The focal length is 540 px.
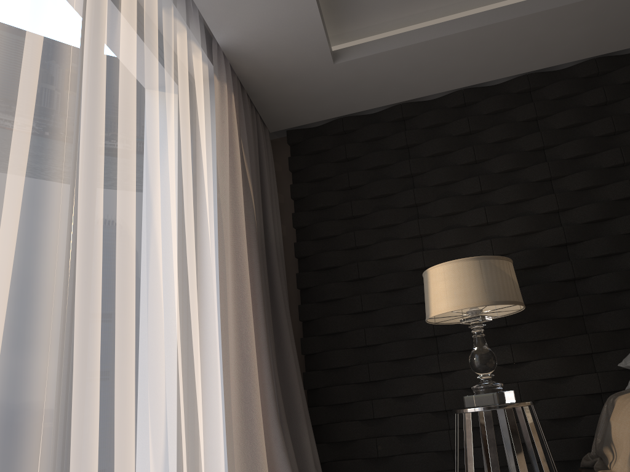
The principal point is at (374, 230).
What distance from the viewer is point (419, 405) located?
9.73 feet

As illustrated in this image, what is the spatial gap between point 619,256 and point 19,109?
9.04 ft

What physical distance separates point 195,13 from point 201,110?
518 mm

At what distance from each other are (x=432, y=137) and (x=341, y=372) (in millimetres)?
1539

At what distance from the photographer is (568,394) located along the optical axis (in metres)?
2.80

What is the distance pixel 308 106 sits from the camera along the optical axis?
3.42 meters

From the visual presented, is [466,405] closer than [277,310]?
Yes

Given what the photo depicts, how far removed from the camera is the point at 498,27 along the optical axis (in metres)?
2.89

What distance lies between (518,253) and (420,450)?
120 cm

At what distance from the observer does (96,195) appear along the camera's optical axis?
1451mm

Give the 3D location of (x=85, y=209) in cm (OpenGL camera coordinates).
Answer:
(-76, 5, -142)

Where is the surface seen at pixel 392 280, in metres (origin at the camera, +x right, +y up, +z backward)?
(0.10, -0.29, -3.17)

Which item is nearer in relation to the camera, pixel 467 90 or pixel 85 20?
pixel 85 20

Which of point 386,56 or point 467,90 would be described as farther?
point 467,90

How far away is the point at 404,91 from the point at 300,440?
2.11m

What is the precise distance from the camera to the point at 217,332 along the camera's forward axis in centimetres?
235

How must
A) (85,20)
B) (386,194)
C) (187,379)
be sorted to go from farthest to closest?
(386,194)
(187,379)
(85,20)

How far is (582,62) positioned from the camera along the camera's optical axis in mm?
3267

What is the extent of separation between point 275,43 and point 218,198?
0.91m

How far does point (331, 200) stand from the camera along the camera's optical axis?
3.43 metres

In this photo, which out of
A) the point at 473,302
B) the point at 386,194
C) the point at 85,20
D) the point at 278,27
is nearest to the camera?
the point at 85,20

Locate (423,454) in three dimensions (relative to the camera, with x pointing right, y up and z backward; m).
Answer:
(0.26, -1.19, -2.87)

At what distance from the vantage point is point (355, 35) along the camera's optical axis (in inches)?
122
